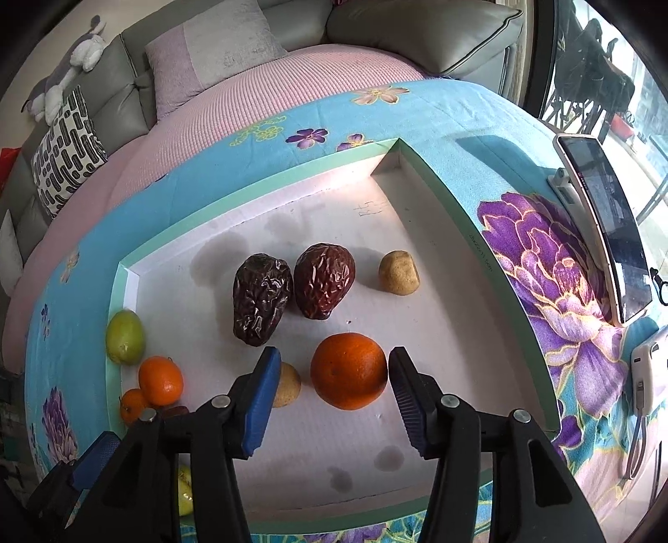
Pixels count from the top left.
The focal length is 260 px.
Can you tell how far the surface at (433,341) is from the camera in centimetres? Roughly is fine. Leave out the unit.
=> 14
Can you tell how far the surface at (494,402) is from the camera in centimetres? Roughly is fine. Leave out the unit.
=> 11
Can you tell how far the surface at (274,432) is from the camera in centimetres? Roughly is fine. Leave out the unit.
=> 13
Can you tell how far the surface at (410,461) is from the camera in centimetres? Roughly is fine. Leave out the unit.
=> 11
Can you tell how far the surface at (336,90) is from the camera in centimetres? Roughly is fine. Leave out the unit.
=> 32
